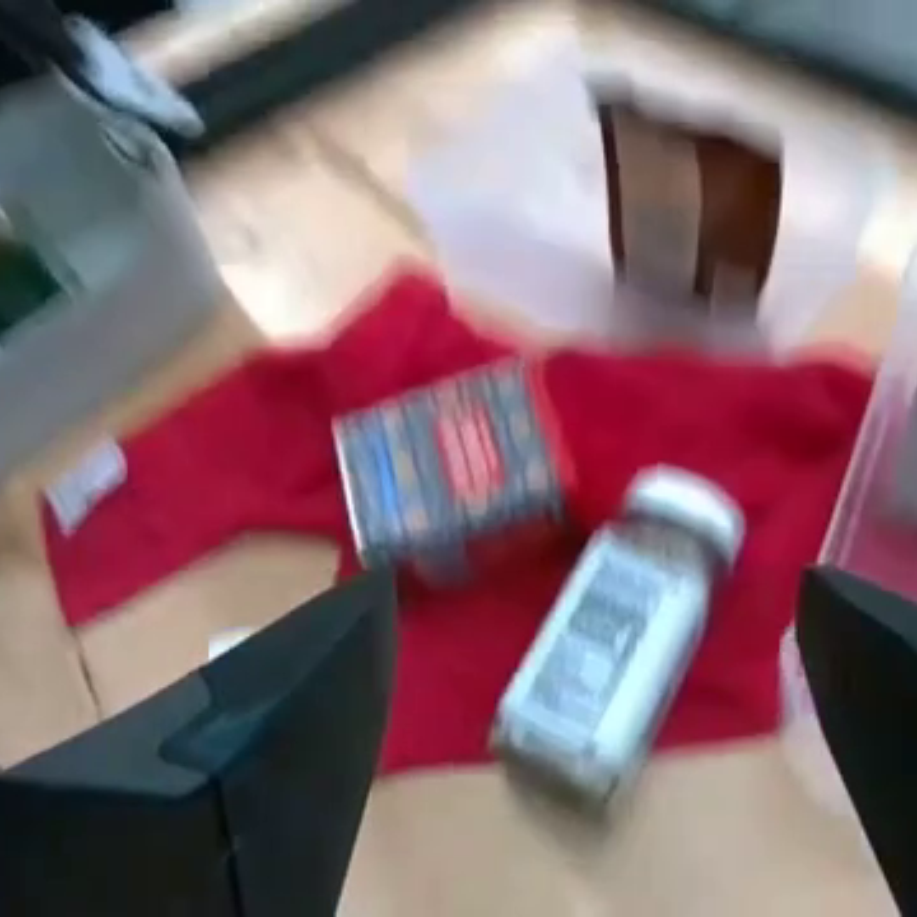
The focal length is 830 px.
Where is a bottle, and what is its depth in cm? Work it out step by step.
Pixel: (589, 696)
Opposite edges: (559, 600), (687, 664)
Apparent span = √((687 − 559)² + (664 − 600)²) = 143 px
Real span ≈ 4.5 cm
Distance from the camera = focal length × real span / apparent span = 830 × 4.5 / 143 = 26.1 cm
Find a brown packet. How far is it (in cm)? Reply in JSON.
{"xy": [691, 164], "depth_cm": 29.2}
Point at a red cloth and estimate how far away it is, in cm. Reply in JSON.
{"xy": [233, 462], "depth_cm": 36.0}
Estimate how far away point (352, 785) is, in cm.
8.6
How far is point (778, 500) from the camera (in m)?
0.308
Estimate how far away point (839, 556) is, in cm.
30.3
